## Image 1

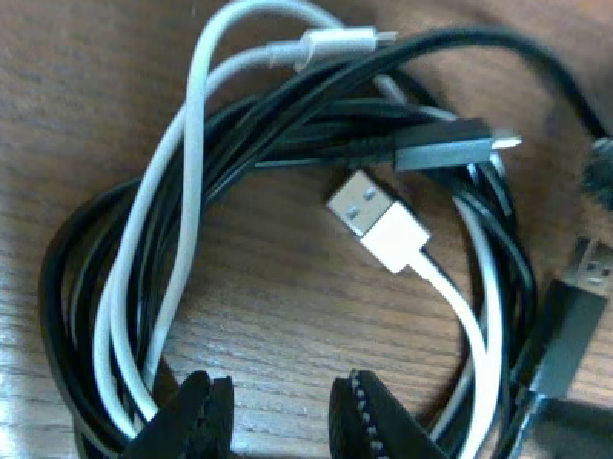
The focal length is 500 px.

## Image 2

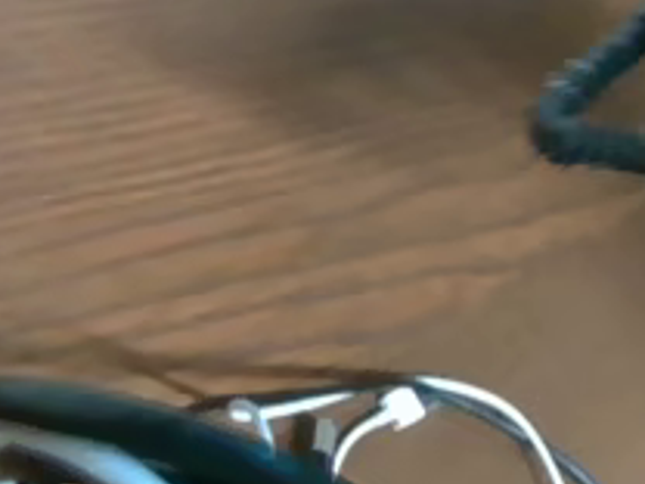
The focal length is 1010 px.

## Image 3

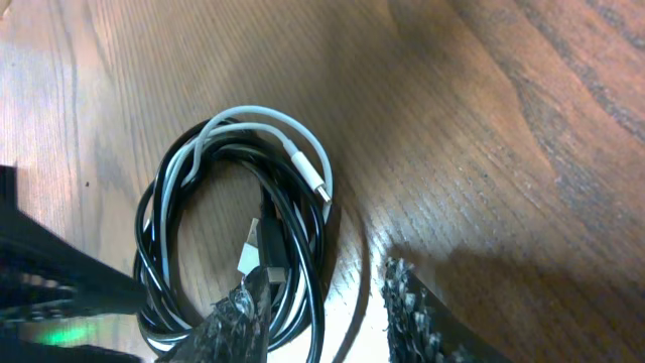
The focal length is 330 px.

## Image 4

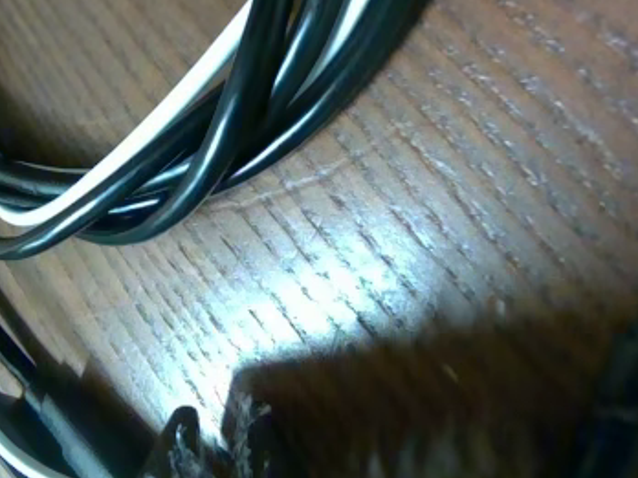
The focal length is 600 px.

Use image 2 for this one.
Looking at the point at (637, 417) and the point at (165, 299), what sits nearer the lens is the point at (165, 299).
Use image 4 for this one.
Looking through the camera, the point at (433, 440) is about 8 cm away.
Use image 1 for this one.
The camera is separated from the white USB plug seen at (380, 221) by 12 cm.
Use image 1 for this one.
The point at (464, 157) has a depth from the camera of 11 cm.
